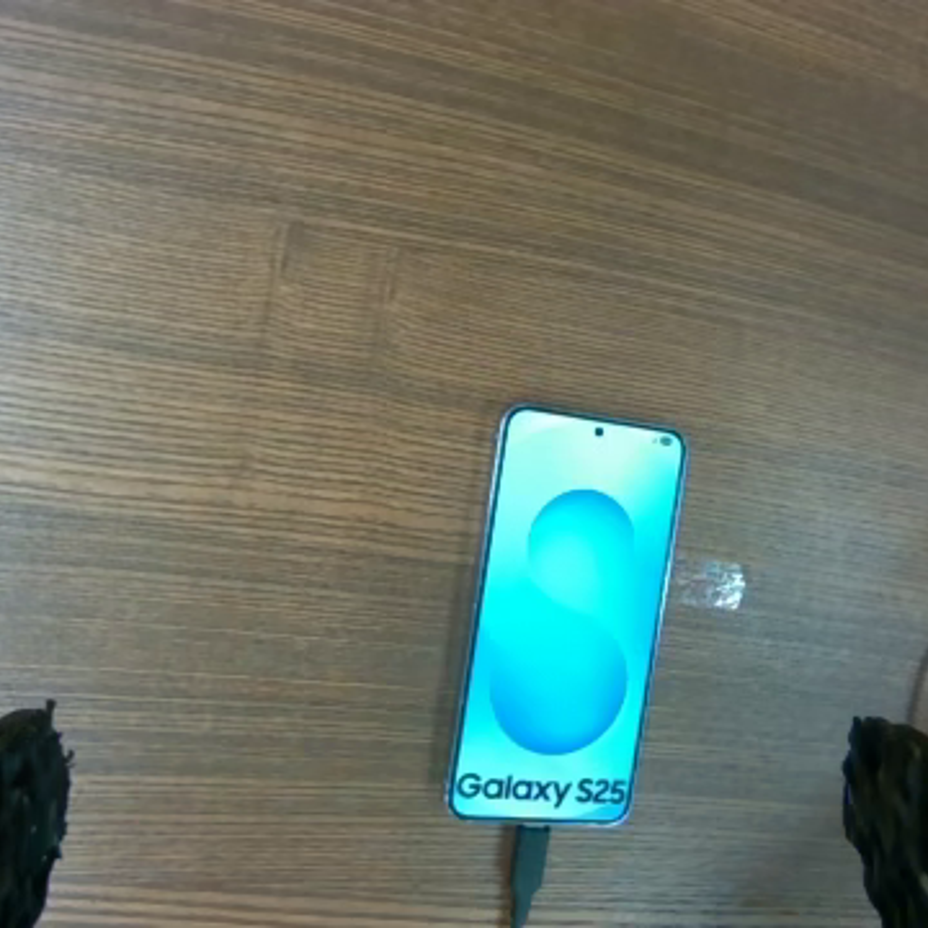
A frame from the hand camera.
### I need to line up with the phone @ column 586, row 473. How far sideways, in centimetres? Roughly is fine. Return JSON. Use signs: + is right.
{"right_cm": 4}

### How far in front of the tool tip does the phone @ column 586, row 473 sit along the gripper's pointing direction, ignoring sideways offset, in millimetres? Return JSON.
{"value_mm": 192}

